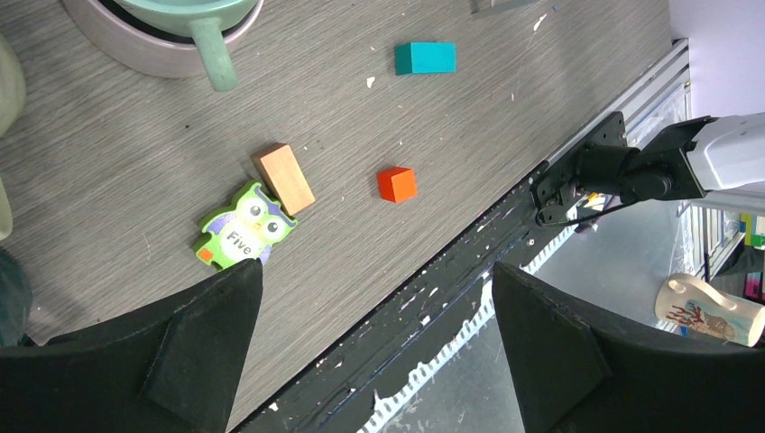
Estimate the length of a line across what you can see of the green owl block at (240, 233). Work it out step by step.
True span ≈ 6.5 cm
Edges: (211, 263), (274, 200)
Apparent span = √((274 − 211)² + (263 − 200)²) = 89 px
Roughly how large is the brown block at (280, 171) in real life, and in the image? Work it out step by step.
True span ≈ 5.2 cm
Edges: (269, 149), (299, 210)
Apparent span = √((299 − 269)² + (210 − 149)²) = 68 px
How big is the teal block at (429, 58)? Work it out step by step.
True span ≈ 5.6 cm
Edges: (395, 58), (456, 58)
Apparent span = 456 − 395 = 61 px
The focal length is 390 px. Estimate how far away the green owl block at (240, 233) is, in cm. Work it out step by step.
Distance = focal length × true span / apparent span = 390 × 6.5 / 89 = 28.5 cm
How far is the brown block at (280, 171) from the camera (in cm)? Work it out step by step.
Distance = focal length × true span / apparent span = 390 × 5.2 / 68 = 29.8 cm
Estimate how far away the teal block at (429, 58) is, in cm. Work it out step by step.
Distance = focal length × true span / apparent span = 390 × 5.6 / 61 = 35.8 cm
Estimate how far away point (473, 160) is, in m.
0.426
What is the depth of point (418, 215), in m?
0.401
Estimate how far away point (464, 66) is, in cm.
39.2
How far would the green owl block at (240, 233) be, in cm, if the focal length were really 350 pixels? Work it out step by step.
Distance = focal length × true span / apparent span = 350 × 6.5 / 89 = 25.6 cm
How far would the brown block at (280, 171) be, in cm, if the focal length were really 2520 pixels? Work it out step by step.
Distance = focal length × true span / apparent span = 2520 × 5.2 / 68 = 192.7 cm
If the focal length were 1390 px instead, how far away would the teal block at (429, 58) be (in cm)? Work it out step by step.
Distance = focal length × true span / apparent span = 1390 × 5.6 / 61 = 127.6 cm
